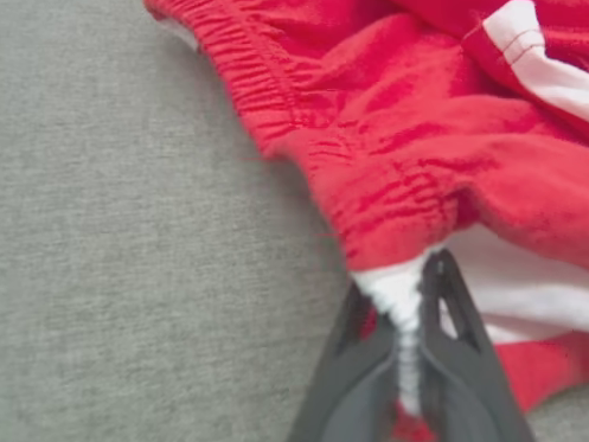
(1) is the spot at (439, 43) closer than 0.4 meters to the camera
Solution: Yes
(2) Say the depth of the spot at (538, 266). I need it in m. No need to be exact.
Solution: Approx. 0.12 meters
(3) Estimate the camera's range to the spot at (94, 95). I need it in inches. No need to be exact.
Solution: Approx. 8 inches
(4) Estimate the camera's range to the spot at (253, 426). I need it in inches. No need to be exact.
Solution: Approx. 5 inches
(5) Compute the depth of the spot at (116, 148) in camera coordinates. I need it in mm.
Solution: Approx. 184 millimeters
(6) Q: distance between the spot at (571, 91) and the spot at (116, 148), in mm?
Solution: Approx. 135 millimeters
